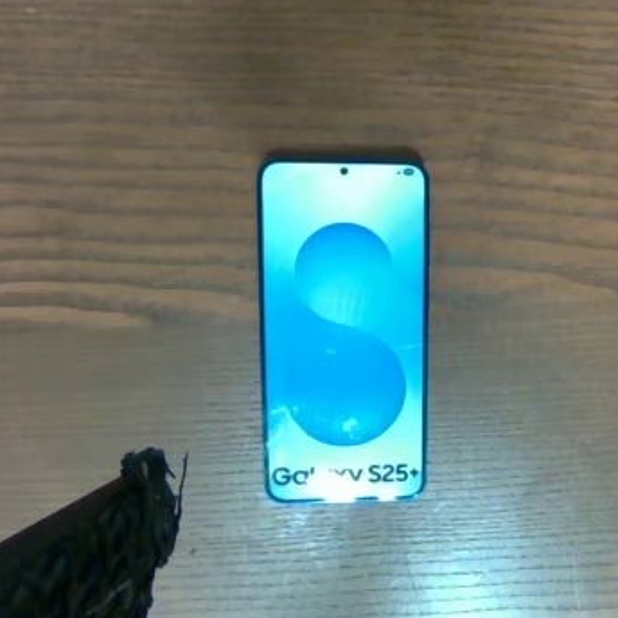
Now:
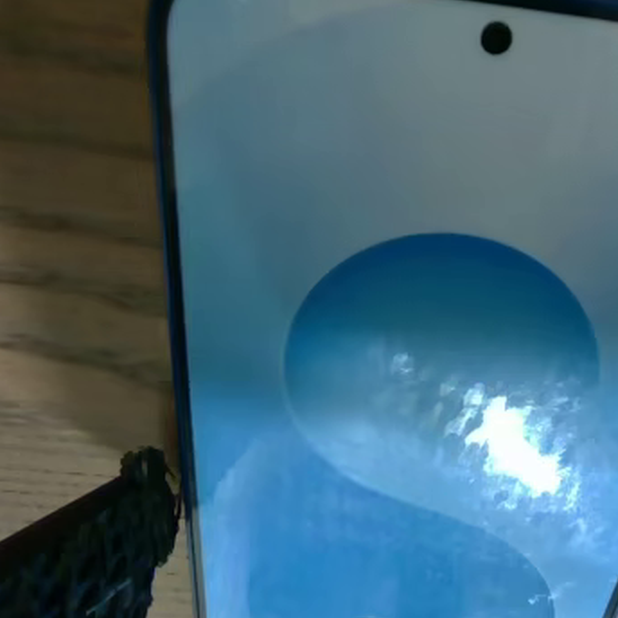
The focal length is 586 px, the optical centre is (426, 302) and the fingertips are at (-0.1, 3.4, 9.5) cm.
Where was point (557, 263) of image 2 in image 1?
[371, 227]
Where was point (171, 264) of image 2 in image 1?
[259, 246]
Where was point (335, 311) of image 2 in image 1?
[310, 251]
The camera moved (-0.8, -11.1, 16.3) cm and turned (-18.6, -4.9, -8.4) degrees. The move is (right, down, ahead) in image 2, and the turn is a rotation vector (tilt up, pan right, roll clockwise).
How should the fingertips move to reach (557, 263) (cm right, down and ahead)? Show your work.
Match in image 1: (371, 227)
Lens distortion: small
Corrected for the turn = (371, 227) rotated by (18.6, 4.9, 8.4) degrees = (446, 14)
Shift in y = 14 - 263 = -249 px
Pixels from centre = 14 - 302 = -288 px
Depth = (focal length * move down - pixels from centre * move ahead) / shift = (586 * (-11.1) - (-288) * 16.3) / (-249) = (-6504.6 - (-4694.4)) / (-249) = -1810.2 / (-249) = 7.3 cm
Right of the camera = (x - centre x) * depth / focal length = (557 - 426) * 7.3 / 586 = 1.6 cm
Down from the camera = (y - centre y) * depth / focal length = (263 - 302) * 7.3 / 586 = -0.5 cm
From the fingertips = (right, down, depth) - fingertips = (1.6, -0.5, 7.3) - (-0.1, 3.4, 9.5) = (1.7, -3.9, -2.2) cm
Between the fingers? no
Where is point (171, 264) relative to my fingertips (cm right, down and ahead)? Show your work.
Match in image 1: (259, 246)
Lens distortion: small
Corrected for the turn = (259, 246) rotated by (18.6, 4.9, 8.4) degrees = (324, 21)
Shift in y = 21 - 264 = -243 px
Pixels from centre = 21 - 302 = -281 px
Depth = (focal length * move down - pixels from centre * move ahead) / shift = (586 * (-11.1) - (-281) * 16.3) / (-243) = (-6504.6 - (-4580.3)) / (-243) = -1924.3 / (-243) = 7.9 cm
Right of the camera = (x - centre x) * depth / focal length = (171 - 426) * 7.9 / 586 = -3.4 cm
Down from the camera = (y - centre y) * depth / focal length = (264 - 302) * 7.9 / 586 = -0.5 cm
From the fingertips = (right, down, depth) - fingertips = (-3.4, -0.5, 7.9) - (-0.1, 3.4, 9.5) = (-3.3, -3.9, -1.6) cm
Between the fingers? no
